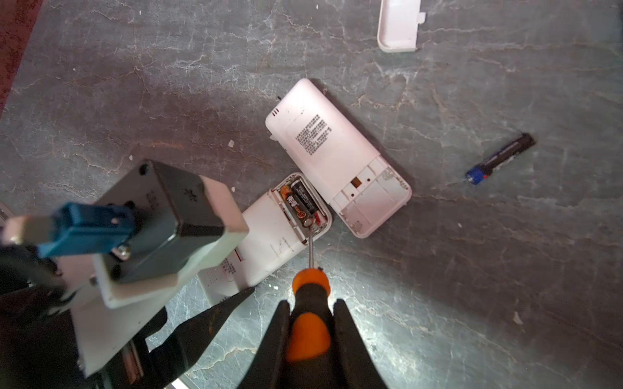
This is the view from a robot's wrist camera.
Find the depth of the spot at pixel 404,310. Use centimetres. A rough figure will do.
16 cm.
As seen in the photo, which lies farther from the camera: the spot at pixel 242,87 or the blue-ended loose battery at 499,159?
The spot at pixel 242,87.
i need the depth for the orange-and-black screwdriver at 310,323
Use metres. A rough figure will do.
0.07 m.
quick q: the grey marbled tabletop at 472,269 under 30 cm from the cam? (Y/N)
Y.
